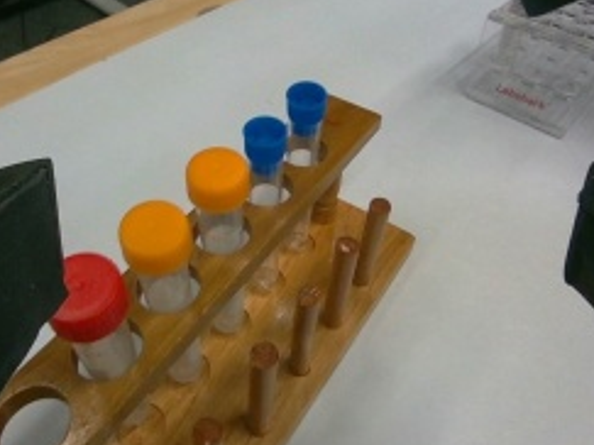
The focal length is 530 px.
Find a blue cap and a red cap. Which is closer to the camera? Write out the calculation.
Blue cap: at (265, 133), depth ≈ 19.5 cm
Red cap: at (89, 316), depth ≈ 13.6 cm
Compare the depths: 13.6 < 19.5
Closer: red cap
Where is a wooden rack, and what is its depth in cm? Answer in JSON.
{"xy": [211, 399], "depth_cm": 22.6}
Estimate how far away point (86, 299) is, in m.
0.138
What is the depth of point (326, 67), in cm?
45.4
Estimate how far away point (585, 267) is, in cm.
8.5
